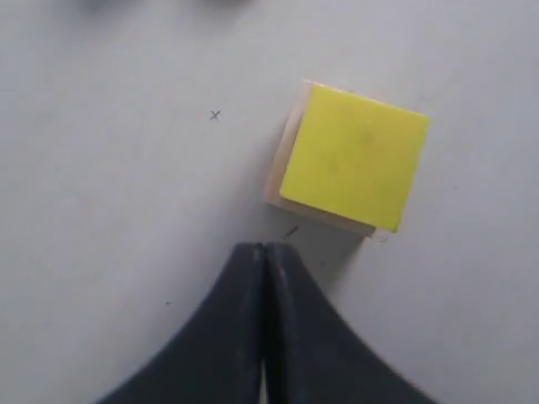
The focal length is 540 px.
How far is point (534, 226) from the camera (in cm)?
39.5
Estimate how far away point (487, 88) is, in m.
0.41
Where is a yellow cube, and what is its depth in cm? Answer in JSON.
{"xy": [351, 169], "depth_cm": 26.6}
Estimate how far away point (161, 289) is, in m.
0.40
